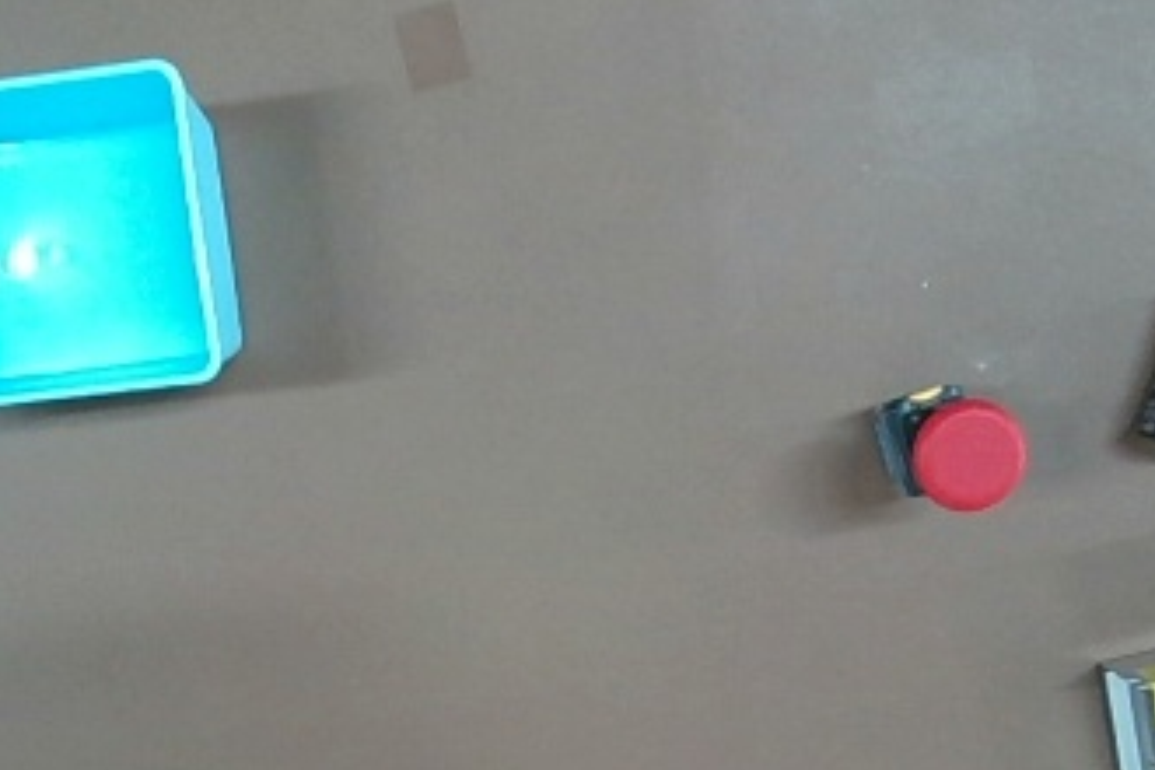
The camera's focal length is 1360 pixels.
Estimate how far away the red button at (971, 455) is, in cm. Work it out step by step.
Real span ≈ 4.0 cm
Endpoints: (911, 455), (1027, 455)
Apparent span = 1027 − 911 = 116 px
Depth = focal length × real span / apparent span = 1360 × 4.0 / 116 = 46.9 cm
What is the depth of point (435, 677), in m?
0.560
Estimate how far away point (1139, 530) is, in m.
0.545
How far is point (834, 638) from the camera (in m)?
0.555
